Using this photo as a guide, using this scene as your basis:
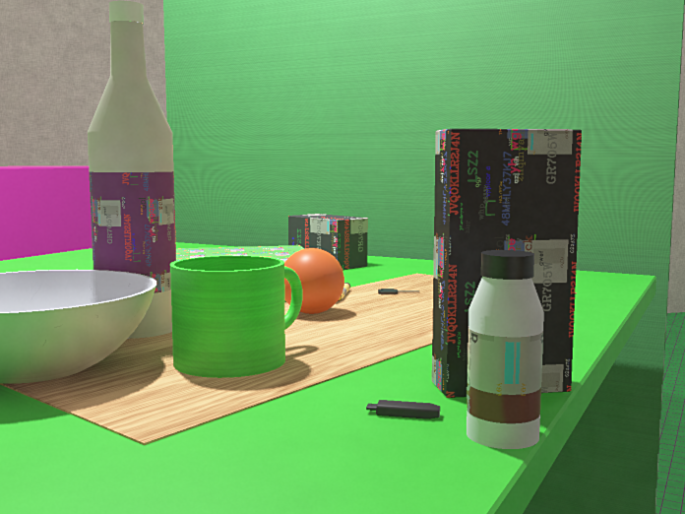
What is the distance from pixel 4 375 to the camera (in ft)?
1.676

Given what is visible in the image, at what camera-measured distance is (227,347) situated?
0.542m

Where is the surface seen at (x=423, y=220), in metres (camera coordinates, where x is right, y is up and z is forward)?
(0.141, 0.064, 1.267)

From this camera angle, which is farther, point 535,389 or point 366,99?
point 366,99

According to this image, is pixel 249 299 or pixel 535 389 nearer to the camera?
pixel 535 389

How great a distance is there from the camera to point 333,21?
4.278 feet

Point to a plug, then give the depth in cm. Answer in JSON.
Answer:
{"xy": [405, 409], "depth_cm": 46.3}

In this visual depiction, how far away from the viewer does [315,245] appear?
43.40 inches

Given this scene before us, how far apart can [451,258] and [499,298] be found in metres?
0.085

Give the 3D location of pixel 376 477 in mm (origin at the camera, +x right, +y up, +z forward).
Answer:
(18, -114, 379)

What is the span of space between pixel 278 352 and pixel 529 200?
22.3cm

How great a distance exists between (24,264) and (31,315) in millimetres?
721

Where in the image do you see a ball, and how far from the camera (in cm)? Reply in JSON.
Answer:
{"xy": [316, 280], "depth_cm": 73.4}

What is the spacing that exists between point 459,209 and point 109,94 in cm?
34.9

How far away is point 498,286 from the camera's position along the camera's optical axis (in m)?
0.411

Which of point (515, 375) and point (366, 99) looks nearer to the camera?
point (515, 375)

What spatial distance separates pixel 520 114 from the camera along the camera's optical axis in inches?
45.93

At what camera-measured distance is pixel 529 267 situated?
0.412m

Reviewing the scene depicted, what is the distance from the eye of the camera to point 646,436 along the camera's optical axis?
113.4 centimetres

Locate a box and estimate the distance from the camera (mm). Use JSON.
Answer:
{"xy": [333, 236], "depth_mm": 1071}

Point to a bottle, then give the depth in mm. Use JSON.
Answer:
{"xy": [133, 171], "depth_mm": 646}
